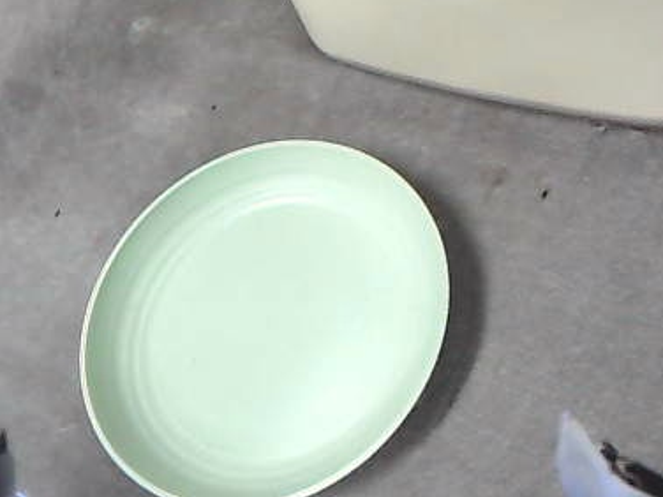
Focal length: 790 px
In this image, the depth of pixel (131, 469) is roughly 37 centimetres.
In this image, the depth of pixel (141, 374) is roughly 41 centimetres.
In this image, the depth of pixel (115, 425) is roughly 39 centimetres.
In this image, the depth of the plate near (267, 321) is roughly 41 centimetres.
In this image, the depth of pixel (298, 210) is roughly 42 centimetres.
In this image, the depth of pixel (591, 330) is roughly 36 centimetres.
